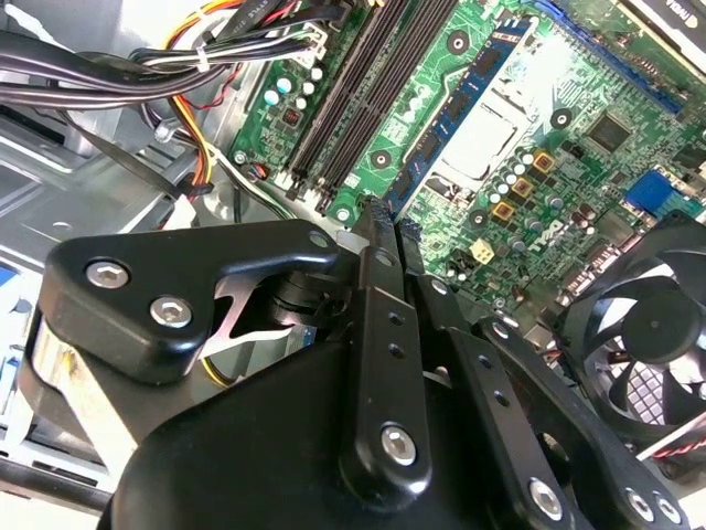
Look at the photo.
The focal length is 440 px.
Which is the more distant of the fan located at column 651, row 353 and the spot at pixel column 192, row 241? The fan located at column 651, row 353.
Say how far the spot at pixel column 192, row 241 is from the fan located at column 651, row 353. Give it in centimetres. 20.9 centimetres.
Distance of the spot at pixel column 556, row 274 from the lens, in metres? 0.303 metres.
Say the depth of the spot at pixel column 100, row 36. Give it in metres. 0.248 metres.
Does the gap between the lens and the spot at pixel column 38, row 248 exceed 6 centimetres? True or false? True.
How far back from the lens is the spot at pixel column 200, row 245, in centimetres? 9.1 centimetres.
